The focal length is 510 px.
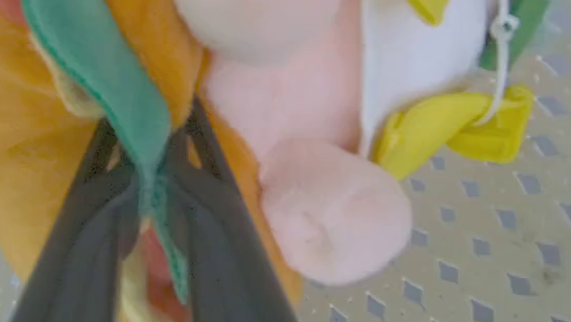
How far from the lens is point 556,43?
15.6cm

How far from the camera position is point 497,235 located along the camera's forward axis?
17.5 centimetres

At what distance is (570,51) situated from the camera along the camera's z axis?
154 mm

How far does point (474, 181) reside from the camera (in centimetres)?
18.3
